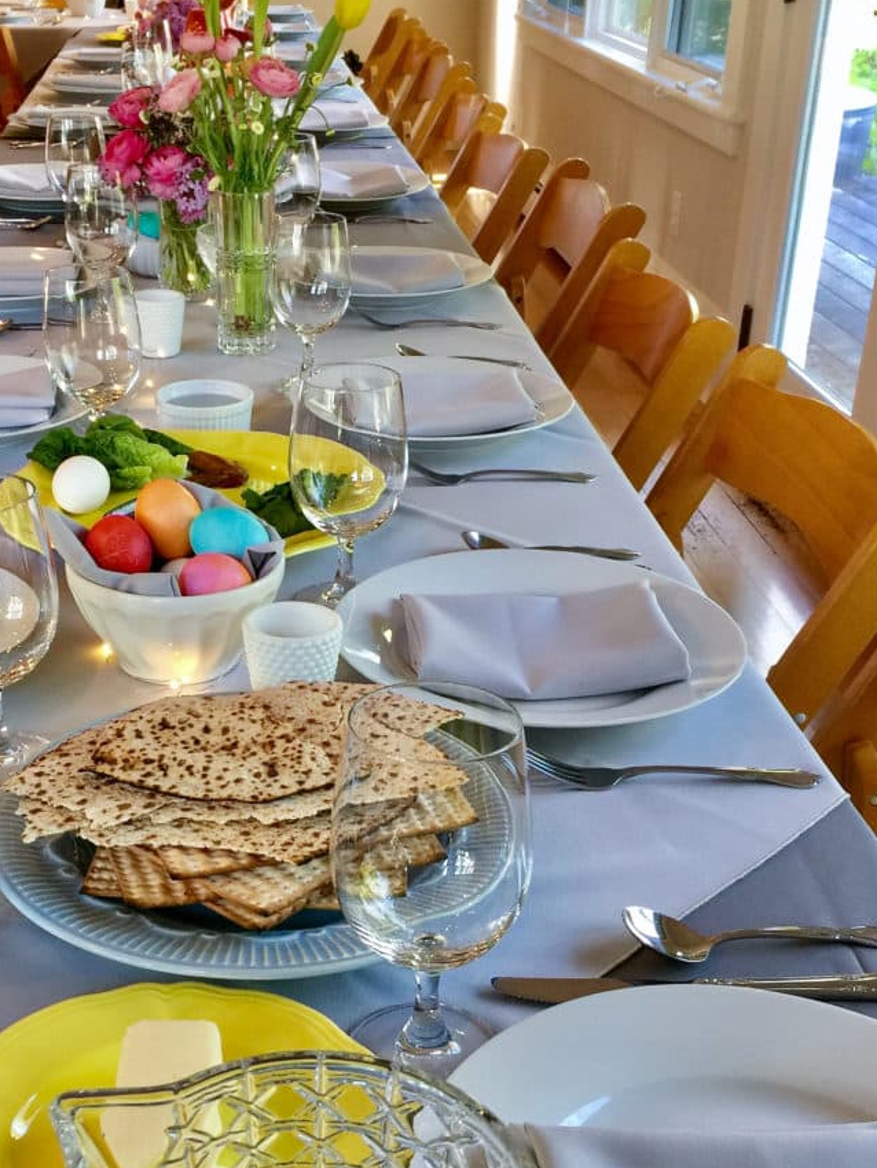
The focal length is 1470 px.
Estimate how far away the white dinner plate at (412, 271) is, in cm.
211.1
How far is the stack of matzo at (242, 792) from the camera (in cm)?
76.3
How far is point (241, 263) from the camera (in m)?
1.820
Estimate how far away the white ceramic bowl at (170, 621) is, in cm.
100.2
